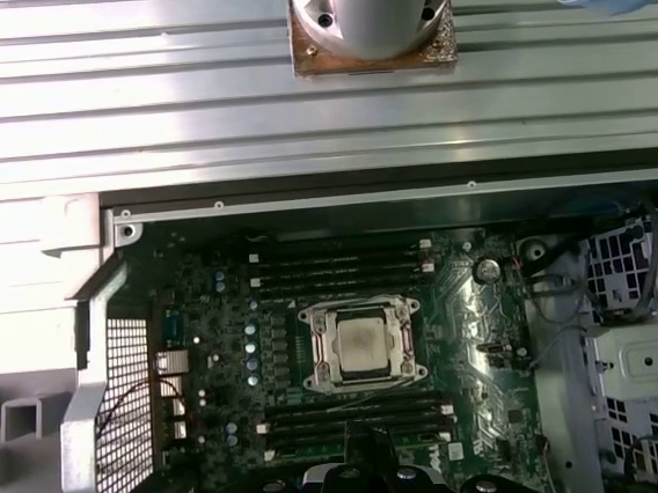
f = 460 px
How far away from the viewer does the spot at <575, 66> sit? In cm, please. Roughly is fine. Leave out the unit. 45
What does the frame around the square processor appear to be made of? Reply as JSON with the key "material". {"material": "metal"}
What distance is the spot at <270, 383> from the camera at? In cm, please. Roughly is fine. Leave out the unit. 38
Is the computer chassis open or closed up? Open
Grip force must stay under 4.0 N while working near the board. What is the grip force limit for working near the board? 4.0 N
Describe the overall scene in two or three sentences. The camera looks down at the inside of a computer chassis containing a green circuit board with a square processor area and long dark slots on two sides of it. A ridged, silvery surface runs across the top of the view, with a rounded grey object on a copper-coloured base resting there. Cables and perforated metal panels can be seen around the edges of the board.
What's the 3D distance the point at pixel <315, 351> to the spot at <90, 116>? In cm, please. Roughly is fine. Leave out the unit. 31
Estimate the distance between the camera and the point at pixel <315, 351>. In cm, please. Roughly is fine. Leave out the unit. 38
